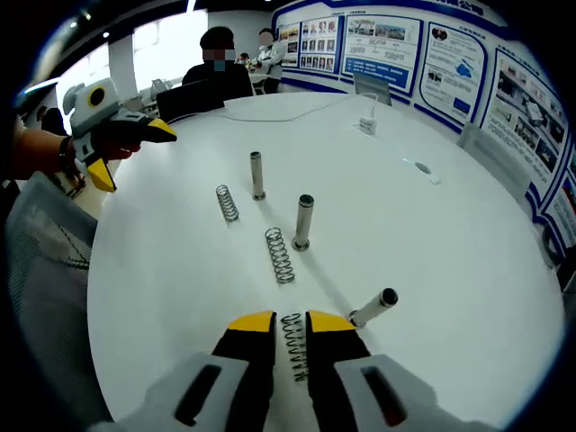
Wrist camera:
The surface at (275,85) and the surface at (157,195) sit about 2.37 metres from each other.
From the viewpoint, the surface at (254,86) is farther than the surface at (434,181) by approximately 1.53 metres.
The surface at (304,154) has a depth from the camera of 0.30 metres.
